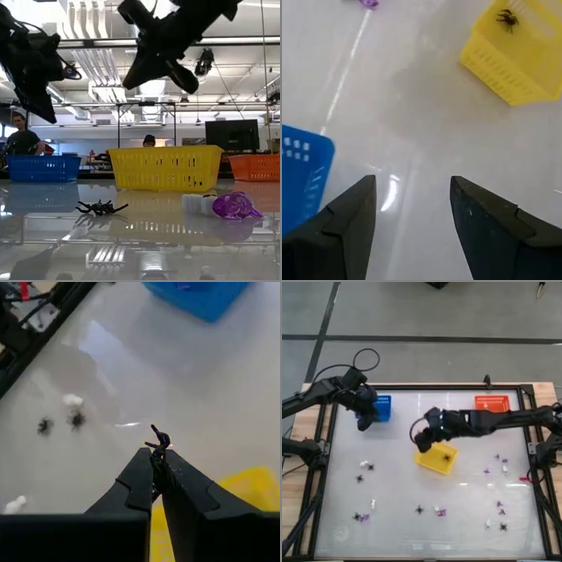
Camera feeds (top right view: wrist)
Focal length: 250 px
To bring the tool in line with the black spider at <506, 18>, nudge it right.
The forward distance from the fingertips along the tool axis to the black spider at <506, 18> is 27 cm.
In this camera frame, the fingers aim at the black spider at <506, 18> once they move up.
